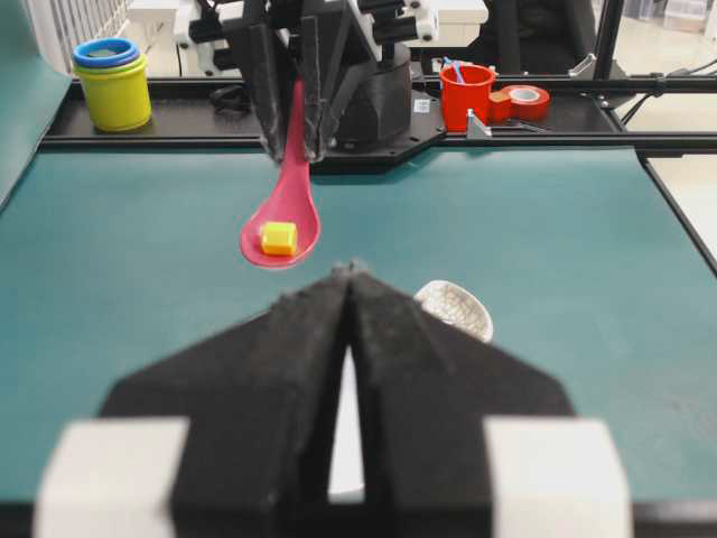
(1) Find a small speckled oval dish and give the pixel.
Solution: (456, 306)
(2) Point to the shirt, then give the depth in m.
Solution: no shirt visible
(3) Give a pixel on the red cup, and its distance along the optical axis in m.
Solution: (467, 94), 0.812 m
